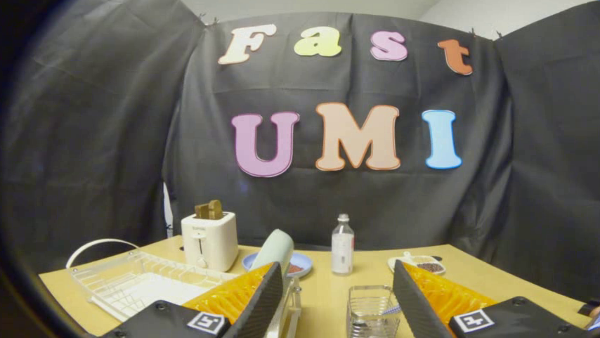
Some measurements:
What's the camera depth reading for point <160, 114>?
91.3 centimeters.

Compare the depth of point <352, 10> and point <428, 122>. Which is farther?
Point <352, 10>.

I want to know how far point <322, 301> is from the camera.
44.3 centimeters.

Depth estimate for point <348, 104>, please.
102.5 centimeters.

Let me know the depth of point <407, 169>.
98.2 centimeters.

